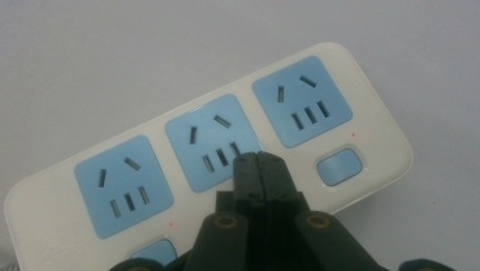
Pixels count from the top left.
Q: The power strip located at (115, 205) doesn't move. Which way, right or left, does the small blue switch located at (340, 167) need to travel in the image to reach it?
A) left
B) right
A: A
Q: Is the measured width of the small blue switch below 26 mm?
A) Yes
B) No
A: A
